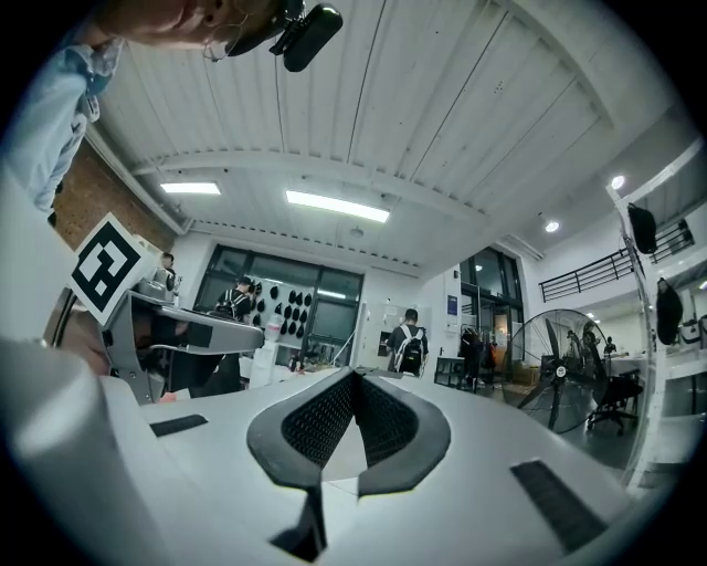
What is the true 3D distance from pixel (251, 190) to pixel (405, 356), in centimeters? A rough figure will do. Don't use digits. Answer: three hundred nine centimetres
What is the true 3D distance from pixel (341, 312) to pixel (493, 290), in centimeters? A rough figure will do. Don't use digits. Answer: four hundred seventy-five centimetres
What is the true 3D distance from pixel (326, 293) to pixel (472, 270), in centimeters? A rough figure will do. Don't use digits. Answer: four hundred thirty centimetres
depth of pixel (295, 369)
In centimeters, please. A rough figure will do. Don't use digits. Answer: two hundred seventy-one centimetres
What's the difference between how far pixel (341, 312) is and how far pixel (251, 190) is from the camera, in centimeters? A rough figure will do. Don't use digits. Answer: one hundred thirty-three centimetres
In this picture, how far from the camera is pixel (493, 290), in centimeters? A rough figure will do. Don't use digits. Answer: four hundred thirty-seven centimetres
